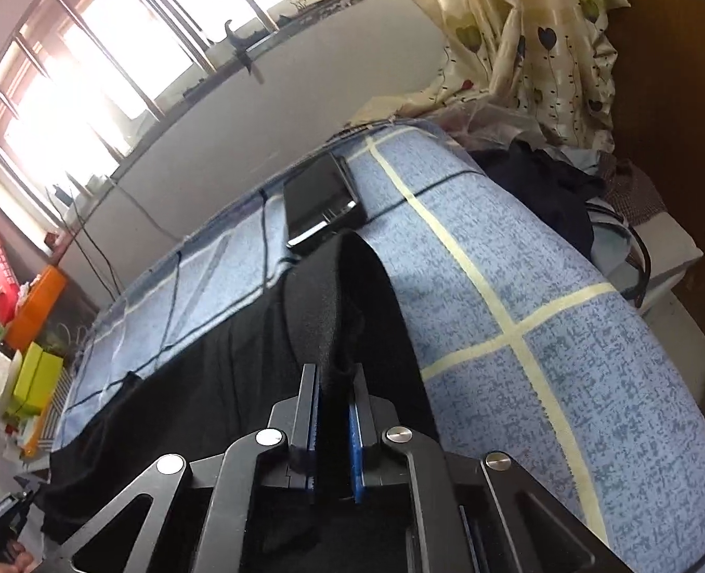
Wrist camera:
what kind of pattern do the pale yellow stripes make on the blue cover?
a big crossing grid
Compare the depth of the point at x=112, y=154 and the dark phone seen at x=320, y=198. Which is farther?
point at x=112, y=154
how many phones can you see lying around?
just one
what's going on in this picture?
a gripper is holding a piece of black cloth over a padded surface with a blue patterned cover, in a cluttered room with a window.
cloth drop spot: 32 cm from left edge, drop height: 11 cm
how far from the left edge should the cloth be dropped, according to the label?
32 cm
